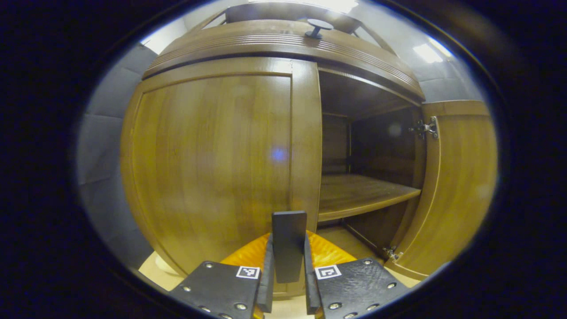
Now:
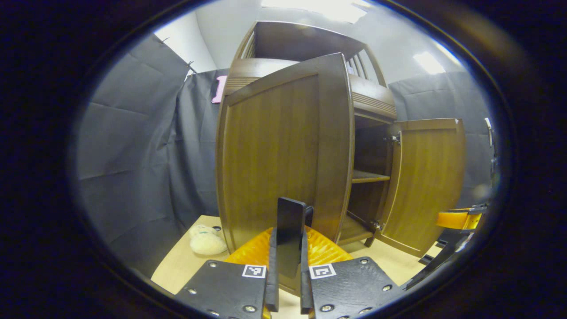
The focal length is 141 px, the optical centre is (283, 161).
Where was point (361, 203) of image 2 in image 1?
[374, 220]
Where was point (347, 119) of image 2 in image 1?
moved
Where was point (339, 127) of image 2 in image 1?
moved
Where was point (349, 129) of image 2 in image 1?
moved
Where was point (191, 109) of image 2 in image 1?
hidden
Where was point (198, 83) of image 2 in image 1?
hidden
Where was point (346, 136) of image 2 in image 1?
moved
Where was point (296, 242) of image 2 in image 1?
on the gripper
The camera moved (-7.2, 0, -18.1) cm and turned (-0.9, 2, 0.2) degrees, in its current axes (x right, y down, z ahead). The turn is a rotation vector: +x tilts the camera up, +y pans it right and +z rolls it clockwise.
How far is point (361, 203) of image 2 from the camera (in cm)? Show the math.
Match in image 1: (374, 220)
Lens distortion: too large to triangulate
Depth by eye ≈ 55.8 cm
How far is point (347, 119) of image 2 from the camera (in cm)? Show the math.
Match in image 1: it moved, so can't triangulate
Depth by eye ≈ 12.7 cm
